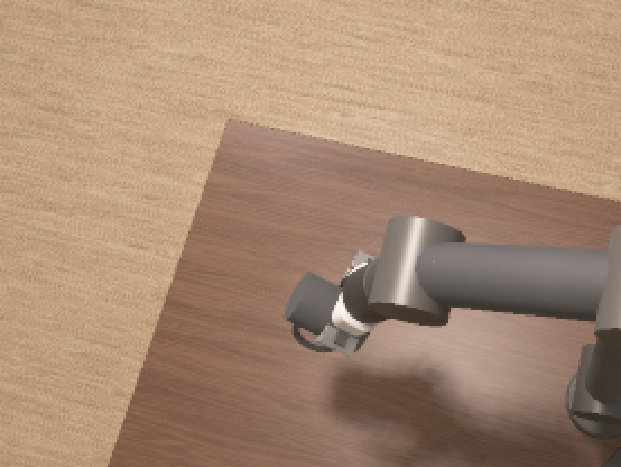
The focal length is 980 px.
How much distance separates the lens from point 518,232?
165.3cm

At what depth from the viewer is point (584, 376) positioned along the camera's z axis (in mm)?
1363

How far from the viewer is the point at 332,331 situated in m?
1.26

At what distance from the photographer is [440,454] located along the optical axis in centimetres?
157.0

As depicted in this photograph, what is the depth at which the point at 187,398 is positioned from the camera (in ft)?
5.60

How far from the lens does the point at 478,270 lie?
0.98m

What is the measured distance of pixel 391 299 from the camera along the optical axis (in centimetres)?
104.9

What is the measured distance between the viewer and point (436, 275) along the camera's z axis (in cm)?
102.8
